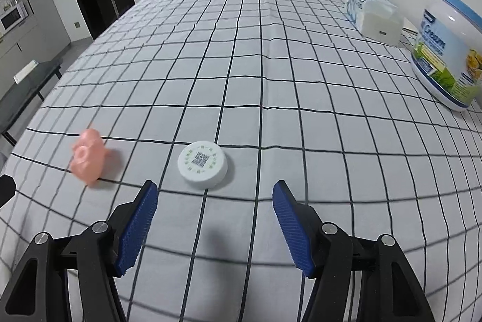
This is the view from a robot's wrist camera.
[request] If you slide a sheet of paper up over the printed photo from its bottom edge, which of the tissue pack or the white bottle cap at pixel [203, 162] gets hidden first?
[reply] the white bottle cap
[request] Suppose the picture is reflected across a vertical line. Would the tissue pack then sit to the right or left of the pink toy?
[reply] left
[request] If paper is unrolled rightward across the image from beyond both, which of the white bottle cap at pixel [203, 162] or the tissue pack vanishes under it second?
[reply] the tissue pack
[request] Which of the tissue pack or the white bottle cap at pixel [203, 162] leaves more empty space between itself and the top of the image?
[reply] the white bottle cap
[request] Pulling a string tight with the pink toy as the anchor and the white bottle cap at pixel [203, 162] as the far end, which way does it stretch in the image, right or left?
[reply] right
